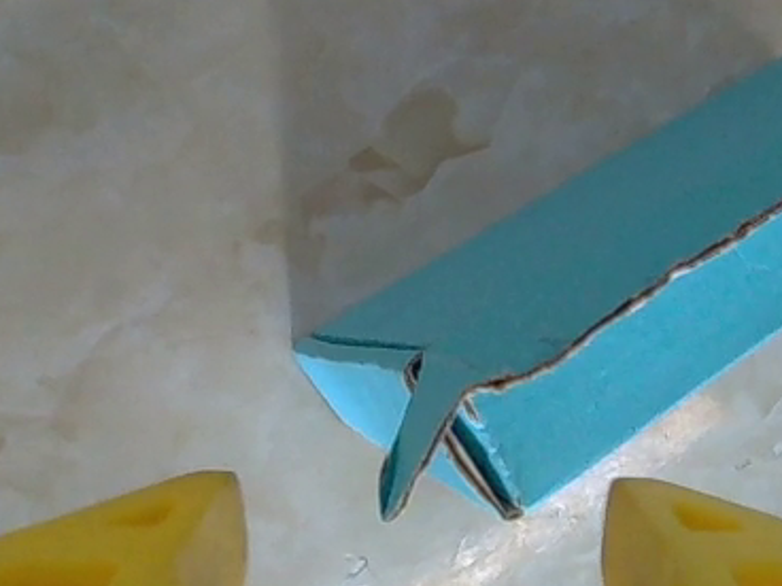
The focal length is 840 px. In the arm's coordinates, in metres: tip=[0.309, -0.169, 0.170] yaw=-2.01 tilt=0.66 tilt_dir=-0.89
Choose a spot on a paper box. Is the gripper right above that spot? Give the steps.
Paper box: pixel (693, 257)
Going straight down, the gripper lands at: (251, 396)
Error right in the image ≈ 0.039 m
Error up in the image ≈ 0.030 m
Image right, in the arm's axes = (cos(yaw), sin(yaw)) = (cos(-2.01), sin(-2.01)) = (-0.425, -0.905)
Image up, in the arm's axes = (-sin(yaw), cos(yaw)) = (0.905, -0.425)
Move = error right × image right + error up × image up = 0.039 × (-0.425, -0.905) + 0.030 × (0.905, -0.425) = (0.011, -0.048) m
New position = tip + move = (0.309, -0.169) + (0.011, -0.048) = (0.320, -0.217) m
Distance to move = √(0.011² + (-0.048)²) = 0.049 m
Lined up (within 0.02 m)? 0.049 ≥ 0.02, so no
